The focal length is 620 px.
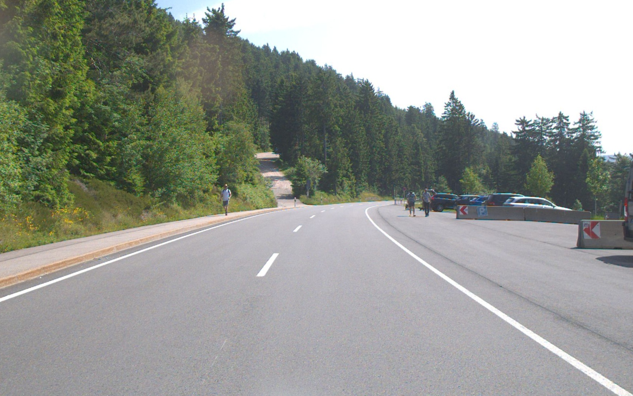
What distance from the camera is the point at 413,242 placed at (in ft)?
62.7

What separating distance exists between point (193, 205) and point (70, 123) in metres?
15.2

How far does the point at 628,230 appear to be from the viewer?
54.9ft

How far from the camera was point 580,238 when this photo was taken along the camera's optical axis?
61.4ft

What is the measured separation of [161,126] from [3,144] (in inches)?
753

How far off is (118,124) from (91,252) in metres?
18.9

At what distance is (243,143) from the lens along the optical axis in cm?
5331

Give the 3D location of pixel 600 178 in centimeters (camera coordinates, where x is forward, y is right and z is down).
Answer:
(4264, 1943, -132)

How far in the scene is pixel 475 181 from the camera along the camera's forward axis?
220 feet

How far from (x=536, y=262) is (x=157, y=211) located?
20.8 metres

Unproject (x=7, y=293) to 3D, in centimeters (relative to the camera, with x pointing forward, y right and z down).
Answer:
(914, -458, 134)

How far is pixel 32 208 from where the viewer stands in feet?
65.8

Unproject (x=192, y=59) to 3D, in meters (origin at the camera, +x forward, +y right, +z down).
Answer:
(52.26, -10.51, -11.21)

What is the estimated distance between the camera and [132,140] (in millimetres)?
31050

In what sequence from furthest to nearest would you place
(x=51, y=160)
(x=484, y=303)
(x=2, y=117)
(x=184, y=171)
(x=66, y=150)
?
(x=184, y=171)
(x=66, y=150)
(x=51, y=160)
(x=2, y=117)
(x=484, y=303)

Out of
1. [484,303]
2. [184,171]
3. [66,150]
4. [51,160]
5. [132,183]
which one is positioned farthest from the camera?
[184,171]

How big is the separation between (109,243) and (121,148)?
15427 mm

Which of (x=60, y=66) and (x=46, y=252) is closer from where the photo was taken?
(x=46, y=252)

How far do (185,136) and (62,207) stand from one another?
45.0 ft

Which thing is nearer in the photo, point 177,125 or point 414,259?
point 414,259

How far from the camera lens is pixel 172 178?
33.1 metres

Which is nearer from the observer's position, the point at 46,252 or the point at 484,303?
the point at 484,303

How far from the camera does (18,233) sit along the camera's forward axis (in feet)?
56.9
